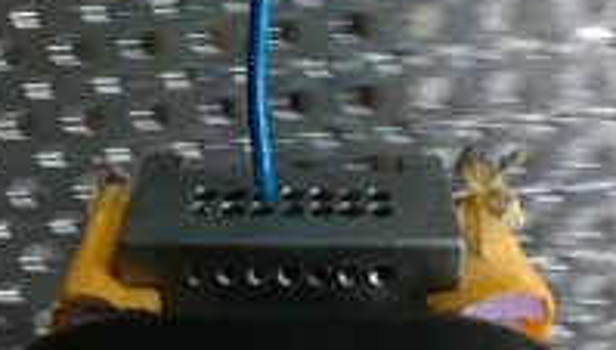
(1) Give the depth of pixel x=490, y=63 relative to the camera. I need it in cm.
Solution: 27.0 centimeters
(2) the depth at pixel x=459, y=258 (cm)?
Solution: 11.9 centimeters
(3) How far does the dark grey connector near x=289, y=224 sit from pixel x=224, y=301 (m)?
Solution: 0.013 meters
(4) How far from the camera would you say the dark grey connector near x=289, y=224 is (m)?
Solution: 0.121 meters
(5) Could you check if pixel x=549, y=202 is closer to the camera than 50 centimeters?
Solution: yes
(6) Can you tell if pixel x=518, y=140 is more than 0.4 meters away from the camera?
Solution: no
